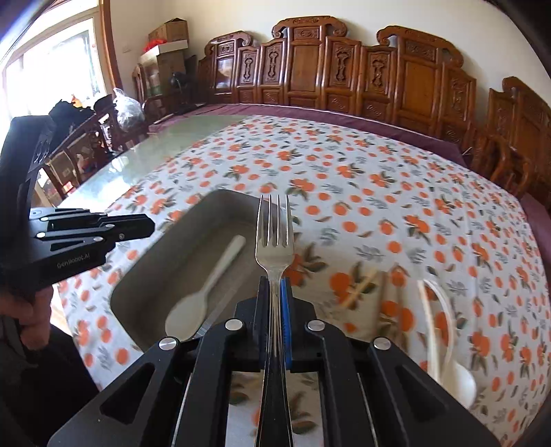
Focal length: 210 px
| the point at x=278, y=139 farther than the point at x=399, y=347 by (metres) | 0.352 |
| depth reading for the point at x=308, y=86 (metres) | 1.094 |
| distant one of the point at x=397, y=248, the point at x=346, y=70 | point at x=346, y=70 |
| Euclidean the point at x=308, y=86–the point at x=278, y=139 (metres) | 0.912 |
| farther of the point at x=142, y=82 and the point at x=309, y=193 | point at x=142, y=82 |
